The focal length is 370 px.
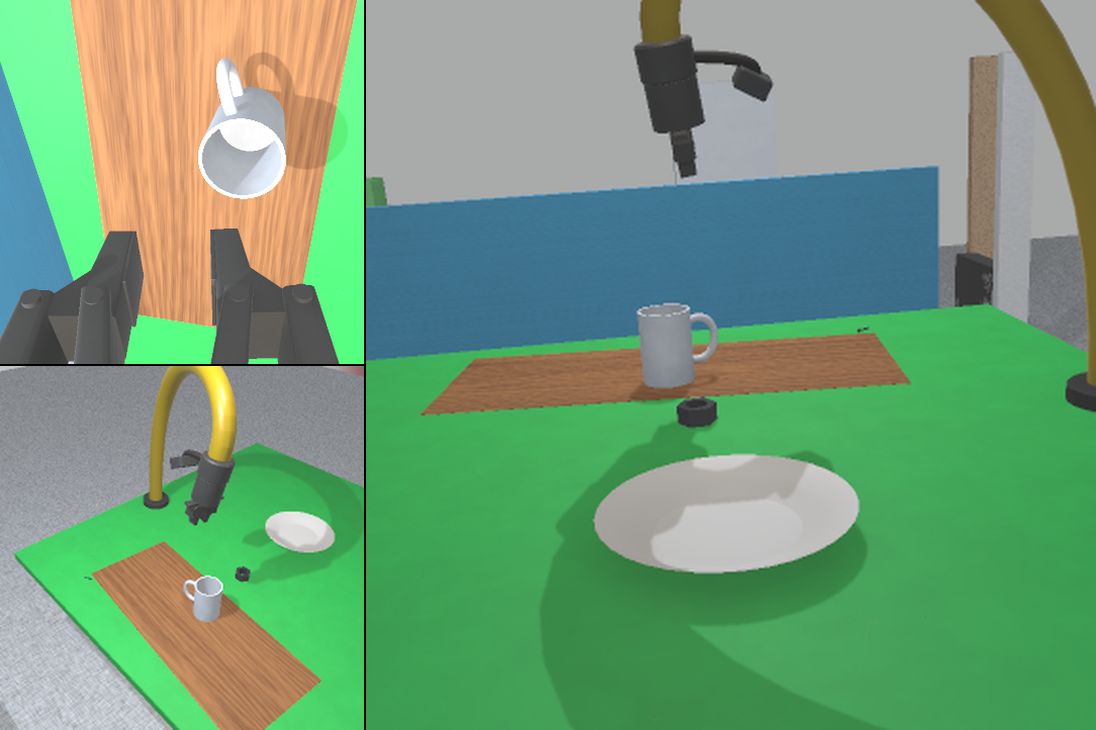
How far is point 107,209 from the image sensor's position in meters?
0.449

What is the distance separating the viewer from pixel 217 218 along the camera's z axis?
1.372 feet

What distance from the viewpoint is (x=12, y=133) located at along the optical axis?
0.783 meters

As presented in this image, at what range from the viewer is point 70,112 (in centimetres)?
39.8

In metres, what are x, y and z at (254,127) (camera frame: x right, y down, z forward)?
(0.070, -0.053, 0.353)

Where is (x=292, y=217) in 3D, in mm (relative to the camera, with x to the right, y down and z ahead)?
(121, 39, 395)

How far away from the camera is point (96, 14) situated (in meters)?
0.343

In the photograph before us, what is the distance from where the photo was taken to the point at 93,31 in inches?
13.80

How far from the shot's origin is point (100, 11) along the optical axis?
341mm

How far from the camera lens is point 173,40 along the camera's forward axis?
337mm

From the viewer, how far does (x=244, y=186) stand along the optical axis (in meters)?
0.303
